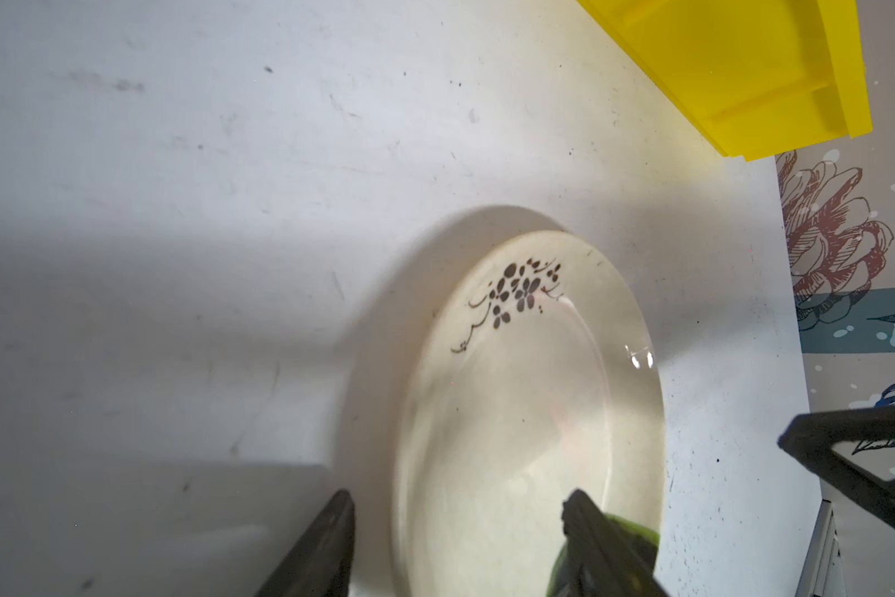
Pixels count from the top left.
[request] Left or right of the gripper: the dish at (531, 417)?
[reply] right
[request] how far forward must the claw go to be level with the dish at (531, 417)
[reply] approximately 0.045 m
